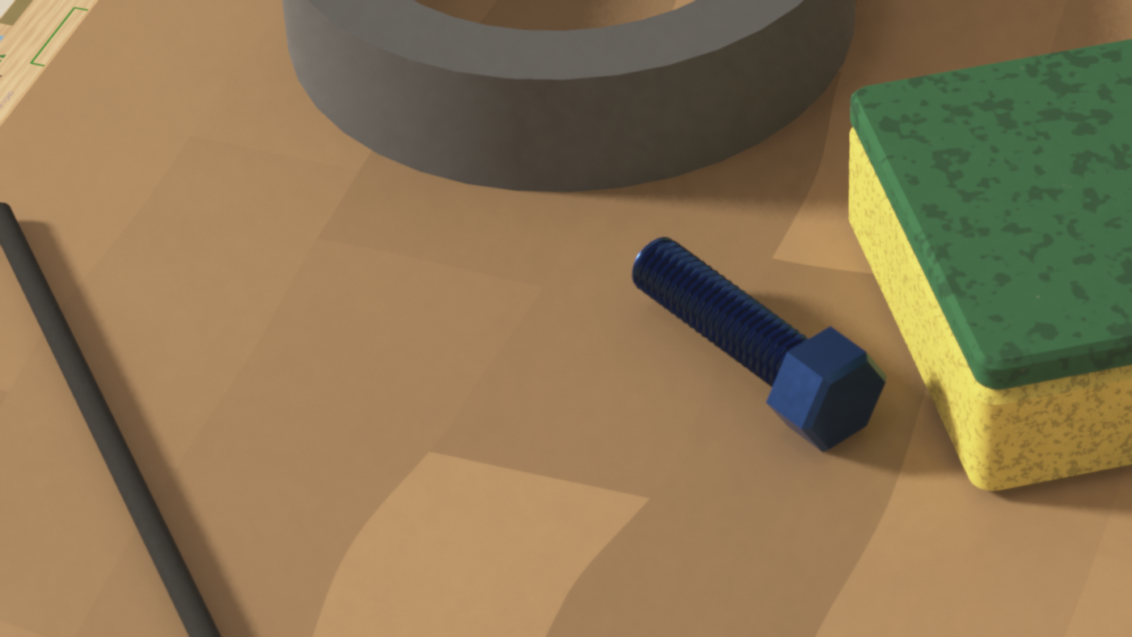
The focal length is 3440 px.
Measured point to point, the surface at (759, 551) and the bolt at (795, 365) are 3.0 cm apart.
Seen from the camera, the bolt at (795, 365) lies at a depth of 52.7 cm.
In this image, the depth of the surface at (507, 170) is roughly 58.3 cm.
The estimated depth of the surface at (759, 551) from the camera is 51.8 cm.
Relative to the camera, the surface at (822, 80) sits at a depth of 60.0 cm.
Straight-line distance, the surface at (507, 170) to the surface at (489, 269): 2.1 cm.
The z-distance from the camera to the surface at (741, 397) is 54.4 cm.
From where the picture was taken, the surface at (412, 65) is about 57.6 cm away.
